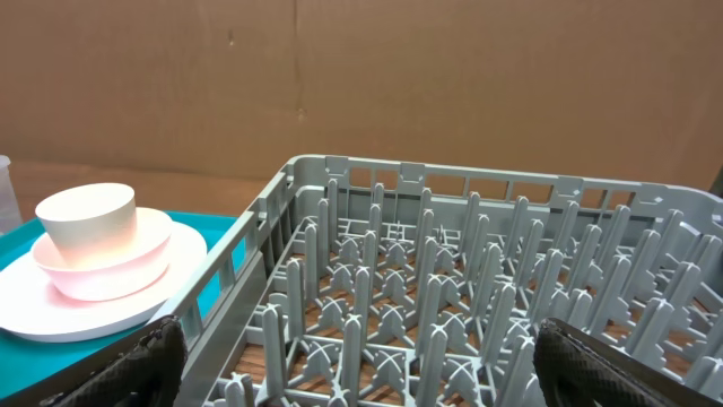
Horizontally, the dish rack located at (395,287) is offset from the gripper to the right.
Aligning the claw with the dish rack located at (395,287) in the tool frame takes 3.6 cm right and 15.7 cm down.
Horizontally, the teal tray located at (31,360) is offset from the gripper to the left.
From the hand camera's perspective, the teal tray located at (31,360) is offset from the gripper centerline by 16.5 cm down.
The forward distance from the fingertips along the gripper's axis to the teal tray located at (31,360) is 13.8 cm.
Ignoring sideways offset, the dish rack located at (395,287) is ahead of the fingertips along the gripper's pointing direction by 22.4 cm.
